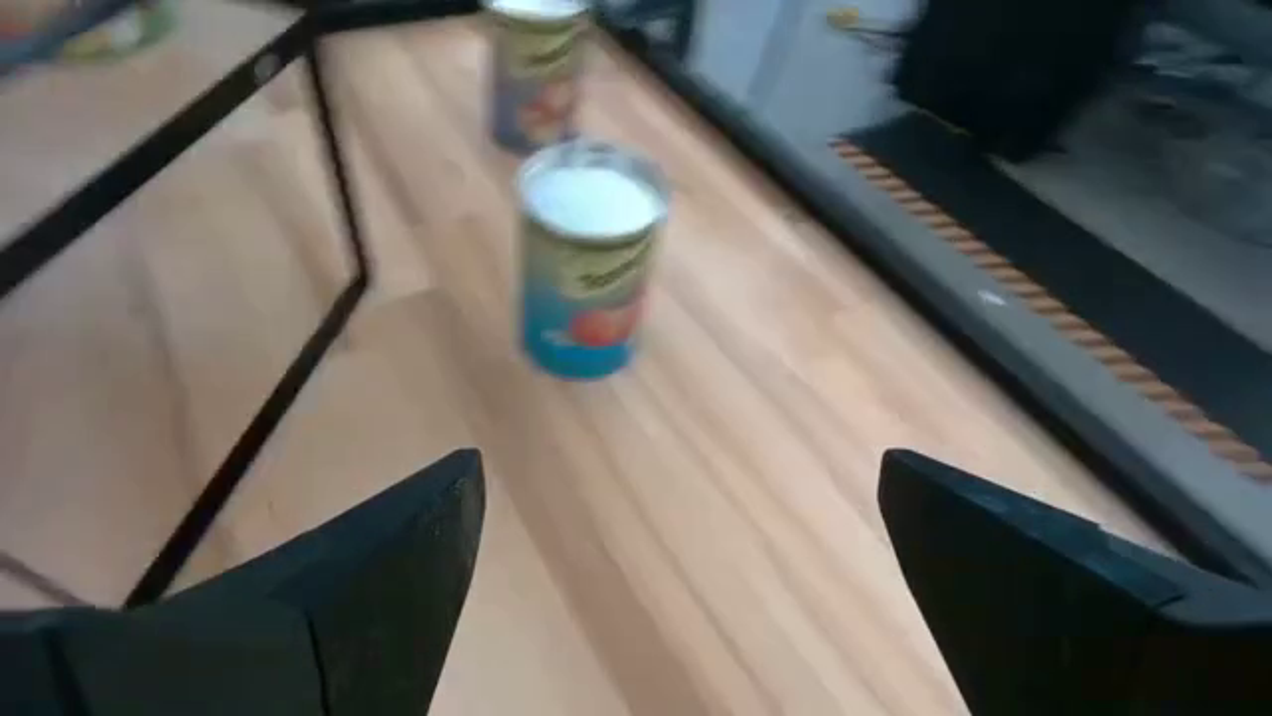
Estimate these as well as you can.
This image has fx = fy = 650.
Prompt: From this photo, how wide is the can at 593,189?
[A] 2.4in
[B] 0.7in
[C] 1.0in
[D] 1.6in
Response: A

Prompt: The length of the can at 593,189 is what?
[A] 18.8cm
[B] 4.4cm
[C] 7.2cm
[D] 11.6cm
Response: D

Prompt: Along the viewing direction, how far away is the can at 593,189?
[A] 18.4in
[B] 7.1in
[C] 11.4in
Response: C

